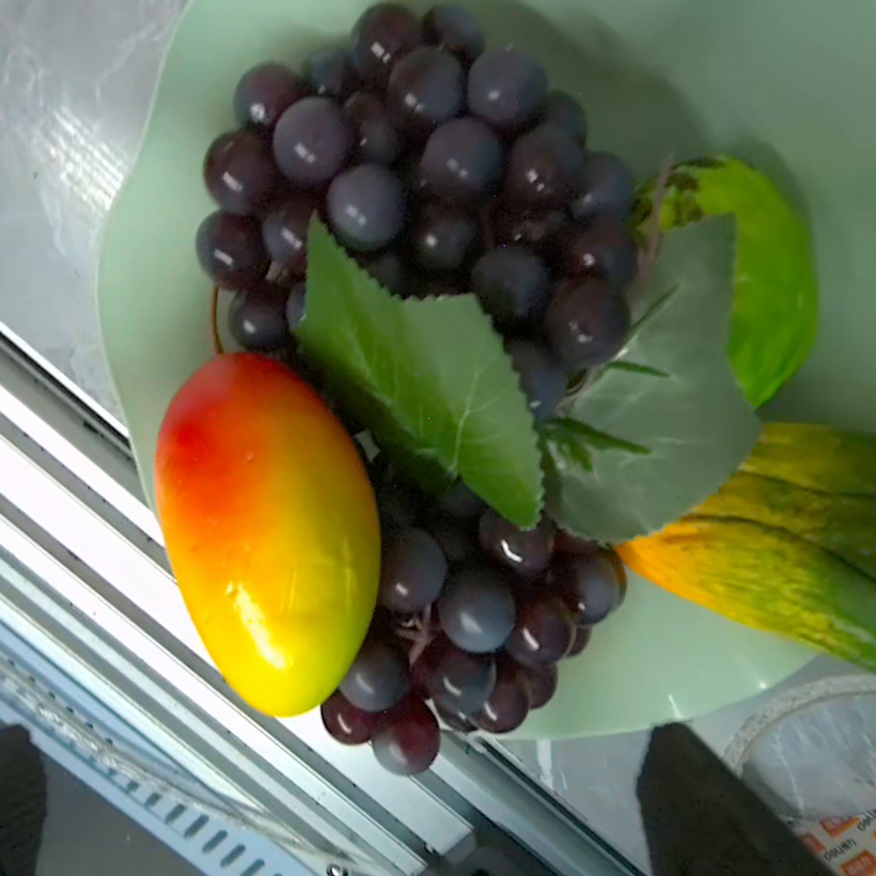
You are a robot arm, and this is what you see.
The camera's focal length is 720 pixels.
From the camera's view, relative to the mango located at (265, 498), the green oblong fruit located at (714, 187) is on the right.
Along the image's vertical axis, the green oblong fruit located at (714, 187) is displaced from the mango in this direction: up.
